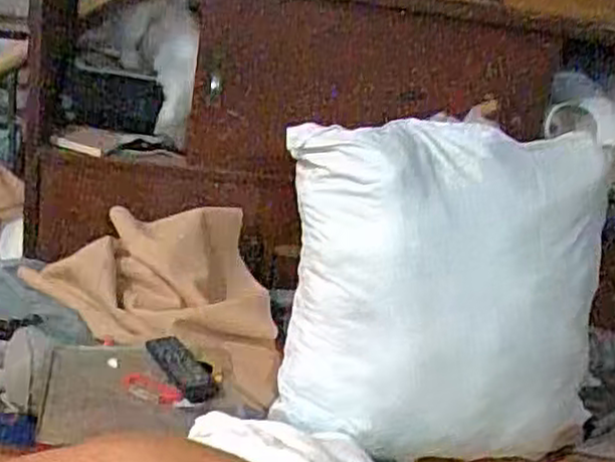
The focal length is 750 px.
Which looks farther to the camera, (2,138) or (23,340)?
(2,138)

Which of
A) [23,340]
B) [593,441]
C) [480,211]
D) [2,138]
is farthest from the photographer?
[2,138]

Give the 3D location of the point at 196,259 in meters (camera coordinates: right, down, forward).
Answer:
(-0.196, 0.050, 1.331)

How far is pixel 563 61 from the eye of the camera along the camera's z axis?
4.698 ft

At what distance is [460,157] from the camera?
1.160m

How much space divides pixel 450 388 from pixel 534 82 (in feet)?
2.117

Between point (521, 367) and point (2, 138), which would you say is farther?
point (2, 138)

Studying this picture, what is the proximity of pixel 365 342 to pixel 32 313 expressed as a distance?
55.9 centimetres

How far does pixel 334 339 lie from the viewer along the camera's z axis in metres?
1.196

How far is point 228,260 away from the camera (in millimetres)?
1314

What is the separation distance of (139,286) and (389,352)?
43.5 centimetres

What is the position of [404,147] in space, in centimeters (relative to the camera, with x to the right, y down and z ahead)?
(14.5, -12.4, 111.7)

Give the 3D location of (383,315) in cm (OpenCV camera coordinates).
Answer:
(11.6, 12.9, 115.1)

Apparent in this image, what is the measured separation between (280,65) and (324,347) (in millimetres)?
445

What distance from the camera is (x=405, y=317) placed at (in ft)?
3.750

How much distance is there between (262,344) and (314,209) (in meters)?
0.252

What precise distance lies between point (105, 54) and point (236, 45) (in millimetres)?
587

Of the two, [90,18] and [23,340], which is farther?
[90,18]

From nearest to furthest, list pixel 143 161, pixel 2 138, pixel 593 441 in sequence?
pixel 593 441, pixel 143 161, pixel 2 138

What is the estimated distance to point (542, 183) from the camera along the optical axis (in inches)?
46.69

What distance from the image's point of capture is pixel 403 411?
123.2 cm

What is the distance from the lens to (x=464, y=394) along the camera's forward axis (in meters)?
1.206

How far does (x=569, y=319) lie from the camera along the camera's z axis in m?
1.216
